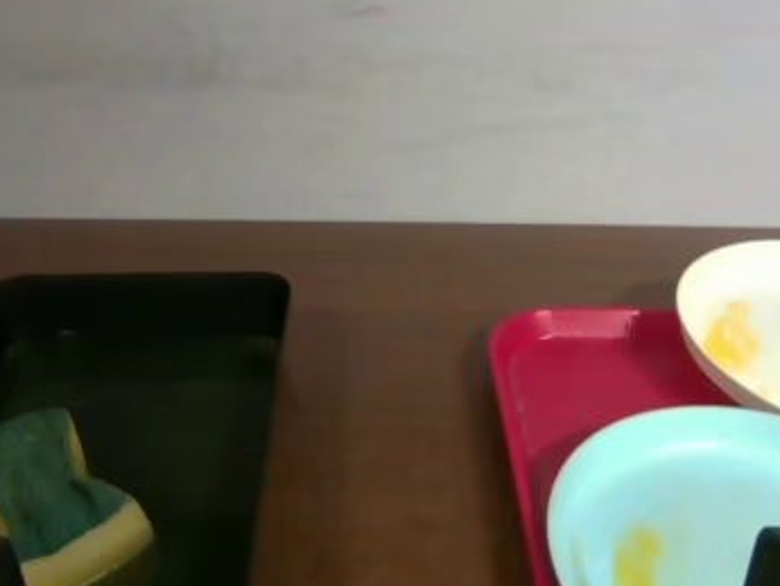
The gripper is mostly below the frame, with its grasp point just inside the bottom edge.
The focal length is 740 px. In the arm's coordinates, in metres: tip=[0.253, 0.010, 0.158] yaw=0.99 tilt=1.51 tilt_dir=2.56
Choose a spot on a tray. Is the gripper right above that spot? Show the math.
Tray: at (521, 394)
Spot straight below the gripper: below the picture
Offset right in the picture: about 0.076 m
Offset up in the picture: about 0.271 m
Picture right, in the arm's axes = (cos(yaw), sin(yaw)) = (cos(0.99), sin(0.99)) = (0.549, 0.836)
Picture up, in the arm's axes = (-sin(yaw), cos(yaw)) = (-0.836, 0.549)
Move = offset right * picture right + offset up * picture up = 0.076 * (0.549, 0.836) + 0.271 * (-0.836, 0.549) = (-0.185, 0.212) m
New position = tip + move = (0.253, 0.010) + (-0.185, 0.212) = (0.068, 0.222) m
Distance to move = sqrt((-0.185)^2 + 0.212^2) = 0.281 m
Lined up (within 0.02 m)? 0.281 >= 0.02, so no
